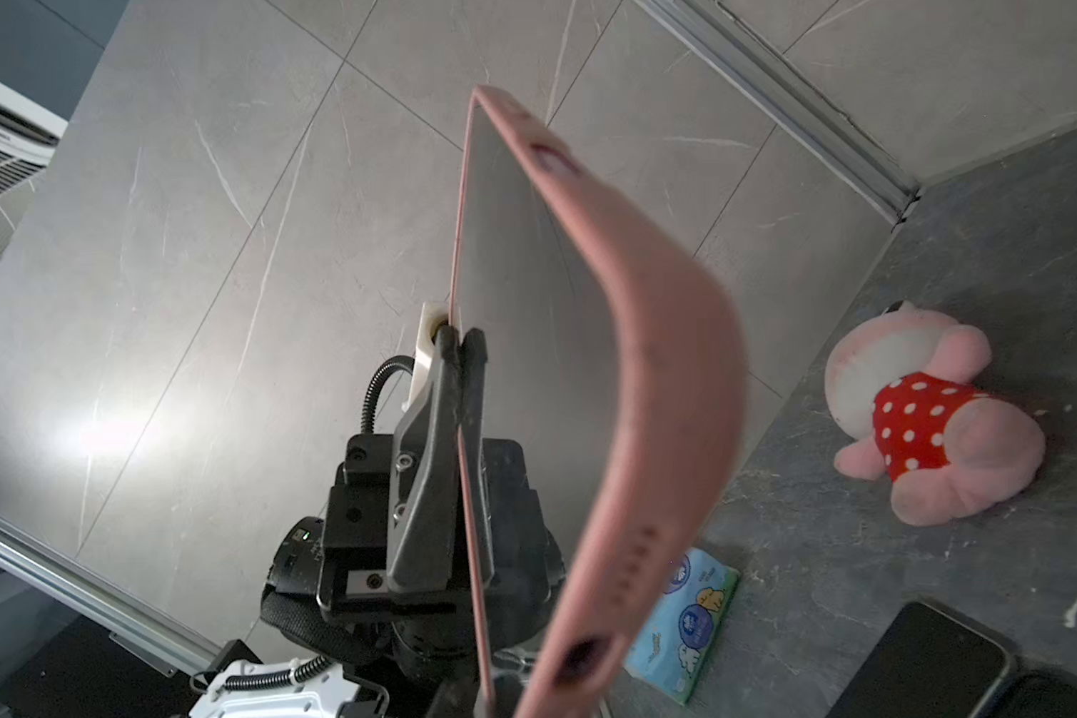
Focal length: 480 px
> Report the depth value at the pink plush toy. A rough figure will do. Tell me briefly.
The range from the camera to the pink plush toy is 30 cm.
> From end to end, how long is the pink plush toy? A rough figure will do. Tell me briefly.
The estimate for the length of the pink plush toy is 16 cm.
